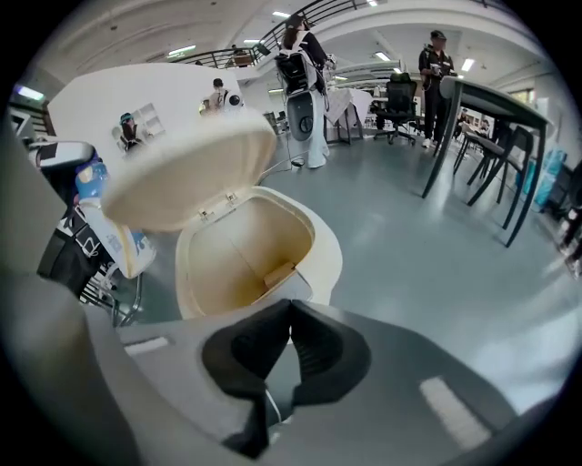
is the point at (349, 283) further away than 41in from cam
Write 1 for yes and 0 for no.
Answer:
0
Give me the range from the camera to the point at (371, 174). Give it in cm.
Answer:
roughly 101.0cm
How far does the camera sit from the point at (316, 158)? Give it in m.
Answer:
roughly 1.247m
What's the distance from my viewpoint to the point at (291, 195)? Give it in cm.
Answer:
roughly 103.6cm
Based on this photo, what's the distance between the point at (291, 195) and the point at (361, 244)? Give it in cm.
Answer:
roughly 64.6cm
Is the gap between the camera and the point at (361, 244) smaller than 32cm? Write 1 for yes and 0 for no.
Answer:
0
